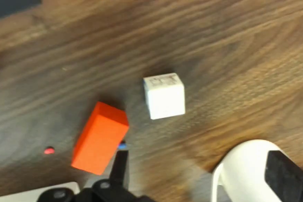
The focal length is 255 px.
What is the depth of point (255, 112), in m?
0.287
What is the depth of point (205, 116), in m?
0.277
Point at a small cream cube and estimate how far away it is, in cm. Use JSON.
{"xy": [166, 97], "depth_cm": 22.1}
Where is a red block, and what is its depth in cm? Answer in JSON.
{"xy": [100, 138], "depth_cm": 22.8}
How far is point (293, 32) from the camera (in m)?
0.244
